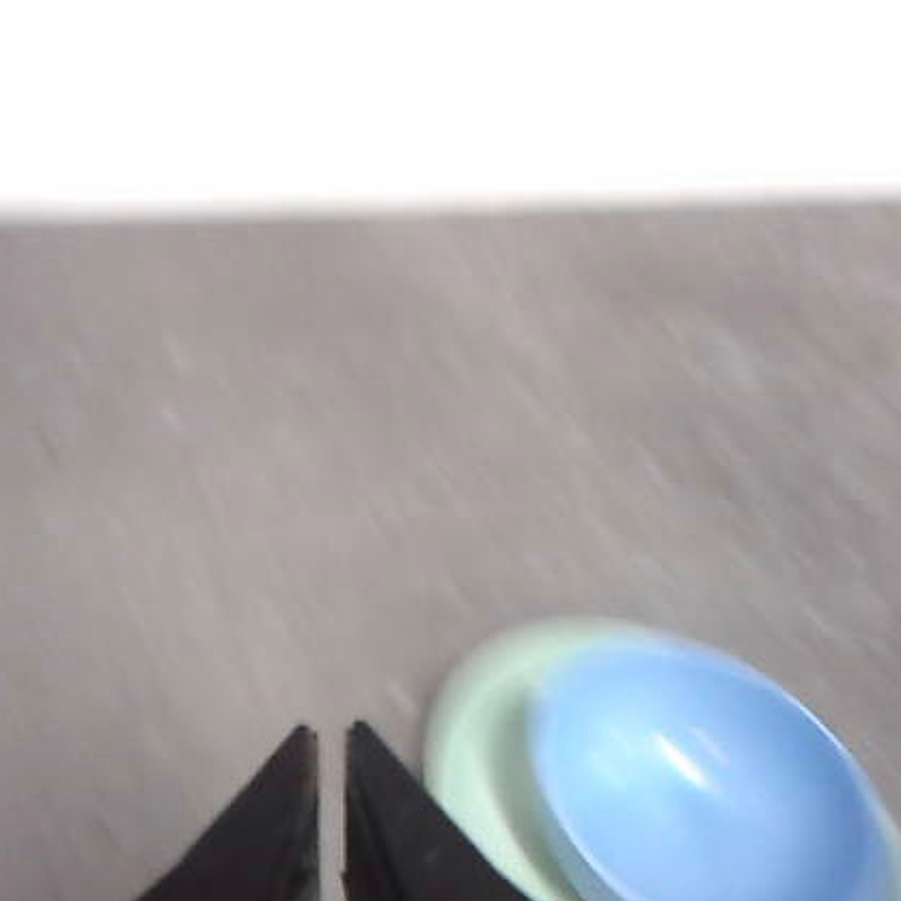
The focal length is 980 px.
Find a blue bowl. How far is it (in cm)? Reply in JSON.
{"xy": [712, 818], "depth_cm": 43.7}
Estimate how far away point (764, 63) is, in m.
0.86
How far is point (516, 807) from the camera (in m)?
0.44
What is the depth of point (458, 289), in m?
0.77
